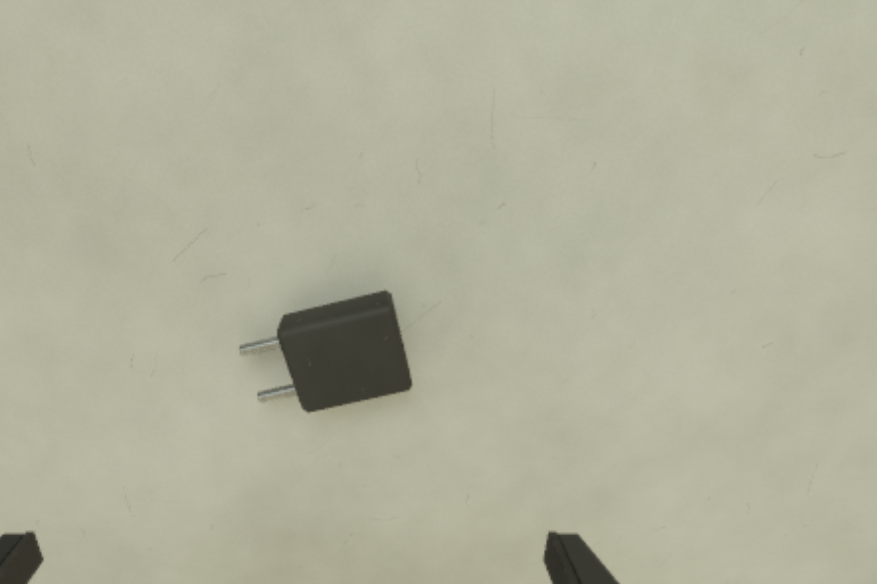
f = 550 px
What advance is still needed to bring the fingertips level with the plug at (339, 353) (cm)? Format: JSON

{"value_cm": 7.7}

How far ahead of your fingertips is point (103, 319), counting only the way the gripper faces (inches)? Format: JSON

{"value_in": 3.6}

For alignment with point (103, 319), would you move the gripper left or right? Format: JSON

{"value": "left"}

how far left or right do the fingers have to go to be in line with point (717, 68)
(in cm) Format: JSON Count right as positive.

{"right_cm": 11.8}

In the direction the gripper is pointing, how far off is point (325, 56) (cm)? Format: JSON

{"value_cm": 9.3}

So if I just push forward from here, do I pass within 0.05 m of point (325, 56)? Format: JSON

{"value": false}

